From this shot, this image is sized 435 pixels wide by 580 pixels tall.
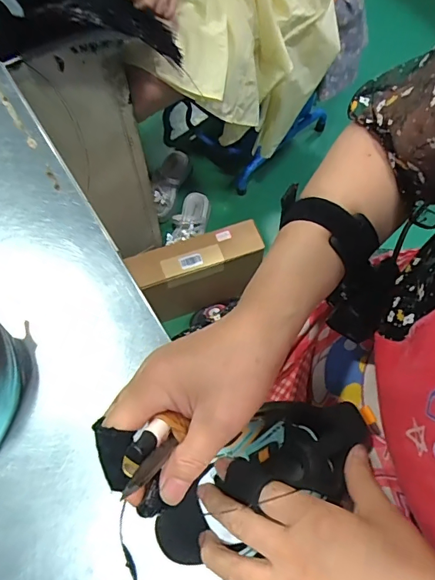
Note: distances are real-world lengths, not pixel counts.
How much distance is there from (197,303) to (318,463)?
0.830 meters

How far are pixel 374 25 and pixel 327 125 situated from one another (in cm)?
31.7

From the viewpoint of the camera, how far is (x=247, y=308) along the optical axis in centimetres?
27.3

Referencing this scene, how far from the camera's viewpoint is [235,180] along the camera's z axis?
133.2 centimetres

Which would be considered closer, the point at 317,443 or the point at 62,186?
the point at 317,443

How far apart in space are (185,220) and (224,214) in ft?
0.517

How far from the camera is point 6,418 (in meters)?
0.332

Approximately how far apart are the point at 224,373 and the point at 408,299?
0.146 meters

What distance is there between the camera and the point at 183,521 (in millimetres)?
313

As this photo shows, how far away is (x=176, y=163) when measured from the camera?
4.136ft

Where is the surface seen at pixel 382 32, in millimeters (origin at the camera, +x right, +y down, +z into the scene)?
(515, -800, 1364)

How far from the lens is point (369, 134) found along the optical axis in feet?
1.026

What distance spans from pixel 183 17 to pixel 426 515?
79.9 cm

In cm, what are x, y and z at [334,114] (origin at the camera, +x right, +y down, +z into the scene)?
(36.3, -54.6, 136.5)

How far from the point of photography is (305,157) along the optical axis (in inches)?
52.51

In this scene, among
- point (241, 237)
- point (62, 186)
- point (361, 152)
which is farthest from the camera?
point (241, 237)

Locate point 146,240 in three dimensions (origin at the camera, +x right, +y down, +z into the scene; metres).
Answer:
(-0.174, -0.119, 1.067)

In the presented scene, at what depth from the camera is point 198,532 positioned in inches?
12.25

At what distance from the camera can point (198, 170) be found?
131.0cm

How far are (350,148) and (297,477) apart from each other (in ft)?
0.766

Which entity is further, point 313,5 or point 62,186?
point 313,5

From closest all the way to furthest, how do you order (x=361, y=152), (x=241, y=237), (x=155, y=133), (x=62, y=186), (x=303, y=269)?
(x=303, y=269) → (x=361, y=152) → (x=62, y=186) → (x=241, y=237) → (x=155, y=133)
